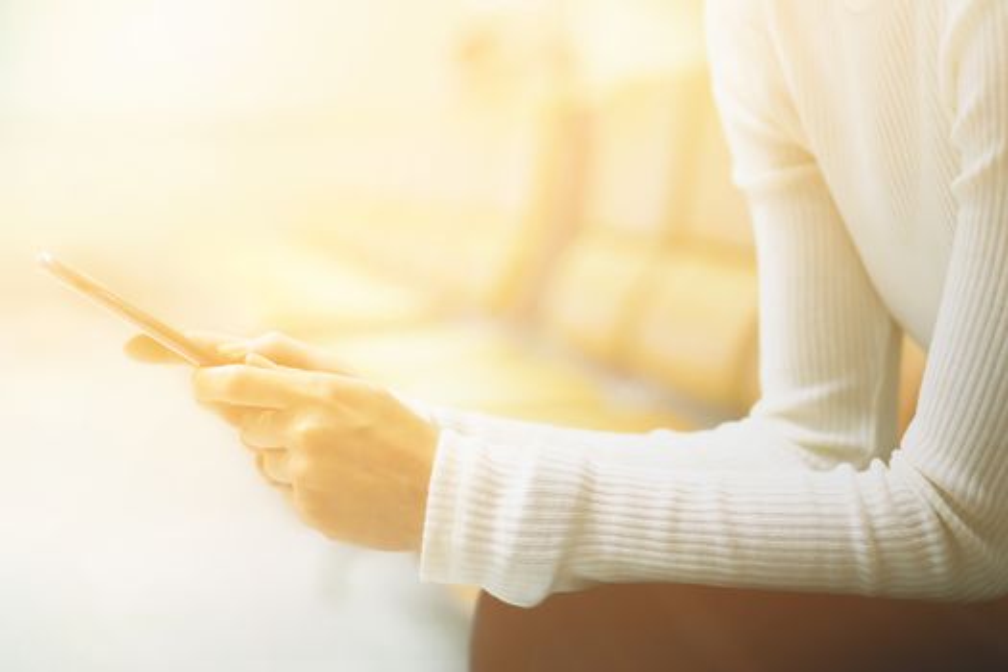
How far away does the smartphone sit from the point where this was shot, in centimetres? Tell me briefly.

Approximately 56.8 centimeters.

